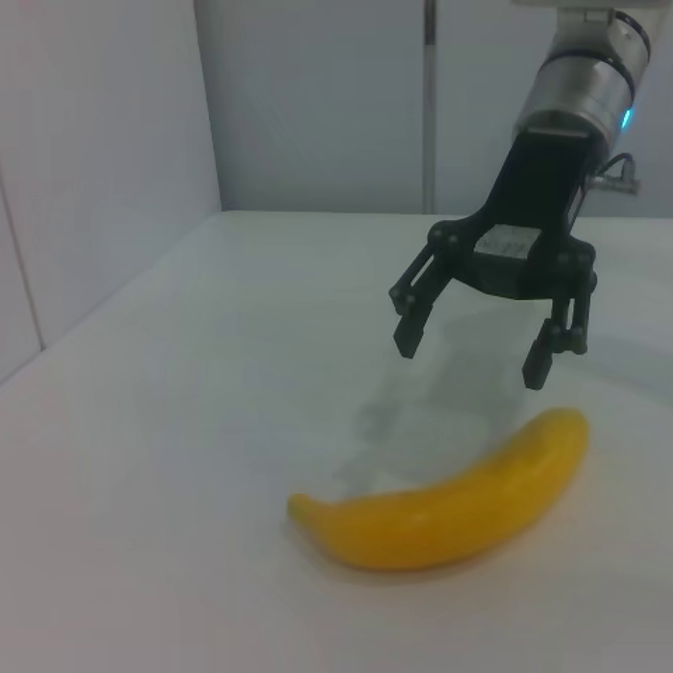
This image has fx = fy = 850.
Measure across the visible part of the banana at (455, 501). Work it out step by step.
Actual size ≈ 15.0 cm
Opposite edges: (320, 546), (581, 460)
Size in pixels = √((581 − 320)² + (546 − 460)²) = 275 px
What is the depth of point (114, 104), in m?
0.75
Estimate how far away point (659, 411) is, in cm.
53.2
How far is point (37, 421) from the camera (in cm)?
58.2
